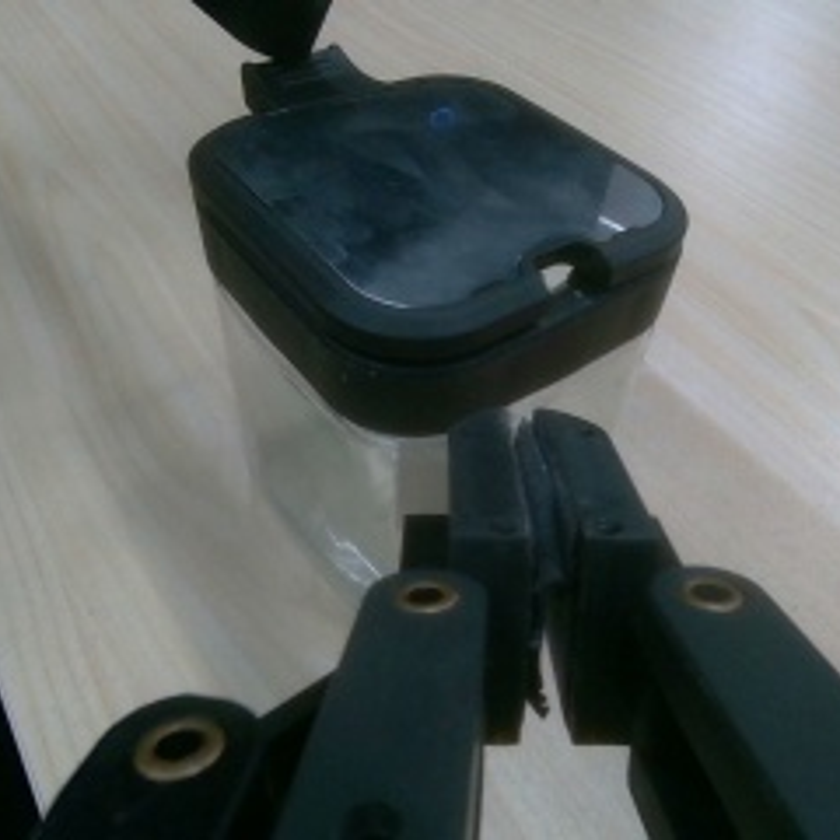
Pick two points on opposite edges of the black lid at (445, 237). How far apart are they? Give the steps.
True span ≈ 7.4 cm
Edge pixels: (245, 308), (638, 169)
Span in pixels = √((638 − 245)² + (308 − 169)²) = 417 px
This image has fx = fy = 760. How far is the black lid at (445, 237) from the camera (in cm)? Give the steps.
Distance = focal length × true span ÷ span in pixels = 760 × 7.4 ÷ 417 = 13.5 cm
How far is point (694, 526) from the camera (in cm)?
19.8
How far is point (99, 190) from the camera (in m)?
0.275
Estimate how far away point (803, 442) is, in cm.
22.2
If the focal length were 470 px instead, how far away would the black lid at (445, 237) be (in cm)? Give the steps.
Distance = focal length × true span ÷ span in pixels = 470 × 7.4 ÷ 417 = 8.3 cm
